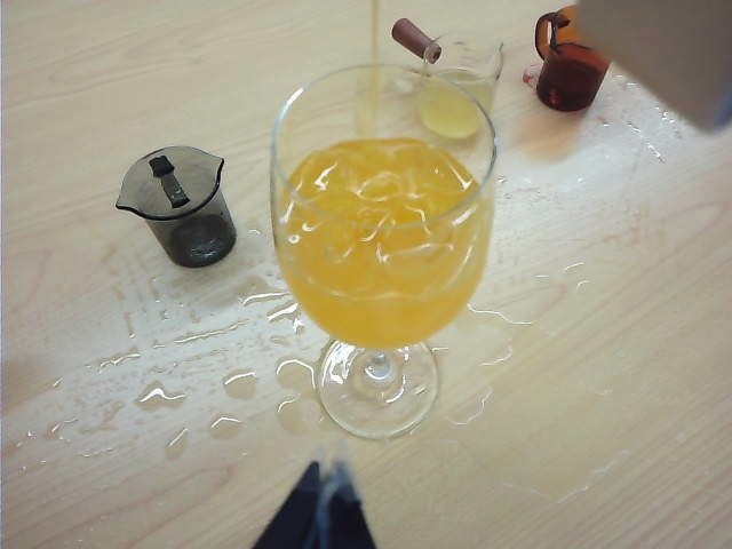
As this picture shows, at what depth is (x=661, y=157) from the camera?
41.4 cm

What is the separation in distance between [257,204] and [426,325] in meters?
0.248

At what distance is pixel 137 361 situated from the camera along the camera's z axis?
0.325m

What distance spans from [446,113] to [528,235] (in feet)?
0.421

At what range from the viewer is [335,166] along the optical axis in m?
0.186

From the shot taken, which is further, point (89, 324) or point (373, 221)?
point (89, 324)

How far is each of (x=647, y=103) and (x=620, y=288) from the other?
0.194 metres

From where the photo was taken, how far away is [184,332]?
0.335 meters

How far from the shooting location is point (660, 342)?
0.332 meters

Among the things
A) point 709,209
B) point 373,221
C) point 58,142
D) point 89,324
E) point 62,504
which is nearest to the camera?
point 373,221

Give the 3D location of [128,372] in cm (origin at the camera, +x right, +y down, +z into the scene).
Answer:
(-15.2, 5.9, 32.1)

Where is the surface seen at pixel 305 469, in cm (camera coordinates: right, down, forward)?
(-3.9, 10.9, 29.2)

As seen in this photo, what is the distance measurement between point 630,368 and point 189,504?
0.270 metres

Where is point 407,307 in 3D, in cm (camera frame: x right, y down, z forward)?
(1.0, 1.0, 16.4)

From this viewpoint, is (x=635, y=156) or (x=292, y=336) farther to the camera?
(x=635, y=156)

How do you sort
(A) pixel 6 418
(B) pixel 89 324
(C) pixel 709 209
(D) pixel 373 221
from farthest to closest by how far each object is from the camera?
(C) pixel 709 209
(B) pixel 89 324
(A) pixel 6 418
(D) pixel 373 221

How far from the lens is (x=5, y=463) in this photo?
29.3 cm

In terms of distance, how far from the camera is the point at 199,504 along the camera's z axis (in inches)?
11.15

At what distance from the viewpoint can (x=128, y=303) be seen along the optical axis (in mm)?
346

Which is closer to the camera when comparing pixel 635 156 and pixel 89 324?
pixel 89 324

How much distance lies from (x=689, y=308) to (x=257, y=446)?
0.288 metres

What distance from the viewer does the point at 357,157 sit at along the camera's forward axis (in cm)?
18.9

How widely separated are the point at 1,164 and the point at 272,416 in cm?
30.7
